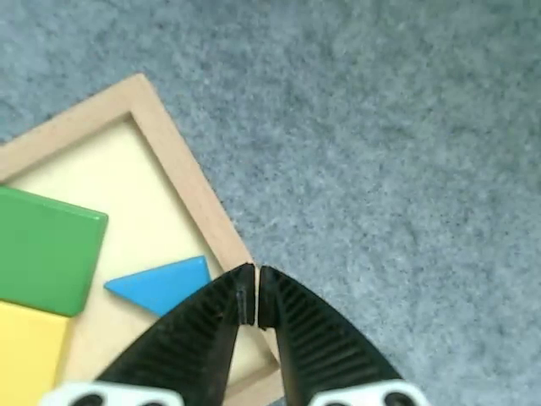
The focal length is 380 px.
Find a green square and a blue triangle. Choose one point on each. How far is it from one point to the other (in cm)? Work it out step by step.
Green square: at (51, 238), depth ≈ 12.4 cm
Blue triangle: at (158, 288), depth ≈ 13.0 cm
Offset across the image ≈ 3.7 cm
Depth offset = 13.0 − 12.4 = 0.6 cm
Total distance = √(offset across the image² + depth offset²) = √(3.7² + 0.6²) = 3.7 cm
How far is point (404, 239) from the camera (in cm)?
14.4
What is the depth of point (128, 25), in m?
0.131
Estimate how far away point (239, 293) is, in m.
0.109
